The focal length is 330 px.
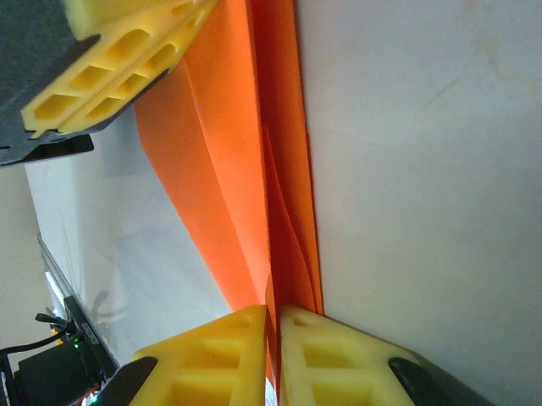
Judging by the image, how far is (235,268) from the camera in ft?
0.358

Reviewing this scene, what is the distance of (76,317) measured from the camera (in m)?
0.388

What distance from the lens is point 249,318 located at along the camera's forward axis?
0.267ft

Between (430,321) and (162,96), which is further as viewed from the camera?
(162,96)

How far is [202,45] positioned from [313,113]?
4.1 centimetres

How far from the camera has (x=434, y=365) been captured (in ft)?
0.211

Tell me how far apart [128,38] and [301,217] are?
2.26 inches

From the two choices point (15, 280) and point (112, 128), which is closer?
point (112, 128)

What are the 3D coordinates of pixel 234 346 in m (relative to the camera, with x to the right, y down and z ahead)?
(-0.007, 0.030, 0.070)

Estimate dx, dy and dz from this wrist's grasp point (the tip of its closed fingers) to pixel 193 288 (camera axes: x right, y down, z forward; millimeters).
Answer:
(-33, 3, 47)

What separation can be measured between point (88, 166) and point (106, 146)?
5.1cm

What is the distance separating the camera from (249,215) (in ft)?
0.306

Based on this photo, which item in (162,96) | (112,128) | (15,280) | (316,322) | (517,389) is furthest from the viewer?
(15,280)

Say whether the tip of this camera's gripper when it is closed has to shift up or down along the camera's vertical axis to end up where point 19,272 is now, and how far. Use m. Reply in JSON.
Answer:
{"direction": "down", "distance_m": 0.087}

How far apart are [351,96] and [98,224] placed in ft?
0.737

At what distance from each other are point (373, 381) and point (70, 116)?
9.5 cm

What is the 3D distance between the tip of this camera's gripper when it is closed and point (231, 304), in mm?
26

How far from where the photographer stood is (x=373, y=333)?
0.241 feet

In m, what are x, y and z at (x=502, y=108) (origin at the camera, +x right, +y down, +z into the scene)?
(0.034, -0.014, 0.047)

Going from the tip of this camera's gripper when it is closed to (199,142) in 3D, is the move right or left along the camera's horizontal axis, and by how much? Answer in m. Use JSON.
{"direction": "left", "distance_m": 0.024}

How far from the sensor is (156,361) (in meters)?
0.062

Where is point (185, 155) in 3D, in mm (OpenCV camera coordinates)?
(-30, -17, 118)

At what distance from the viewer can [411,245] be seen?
6.3 centimetres

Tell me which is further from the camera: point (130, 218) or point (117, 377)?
point (130, 218)

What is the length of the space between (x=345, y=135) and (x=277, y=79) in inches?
0.84

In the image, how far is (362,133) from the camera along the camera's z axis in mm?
65

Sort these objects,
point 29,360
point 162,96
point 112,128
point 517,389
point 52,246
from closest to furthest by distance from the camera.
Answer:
point 517,389, point 162,96, point 112,128, point 29,360, point 52,246
